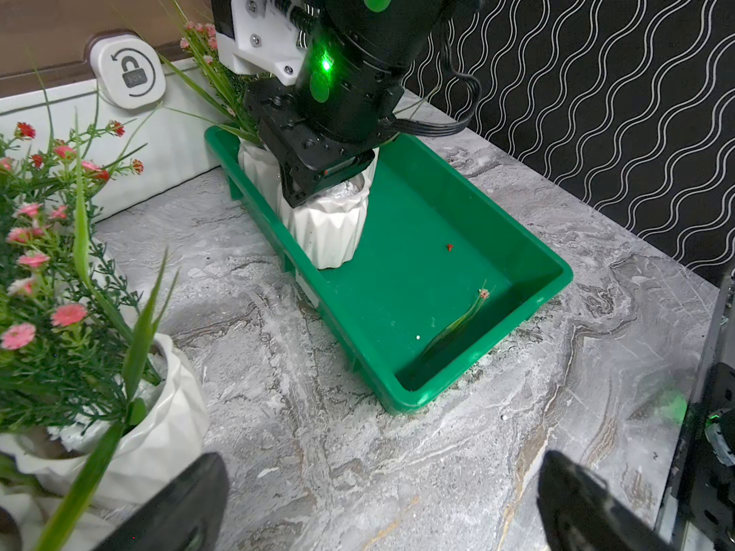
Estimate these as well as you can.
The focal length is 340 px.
Q1. Given the gripper's current pointing direction, how far ahead of the fingertips is the orange-flowered potted gypsophila @ (35,370)? Round it. Spell it out.
A1. five centimetres

Q2. In this wrist-cam shot, is the orange-flowered potted gypsophila @ (35,370) on the left or the right side of the fingers?
A2. left

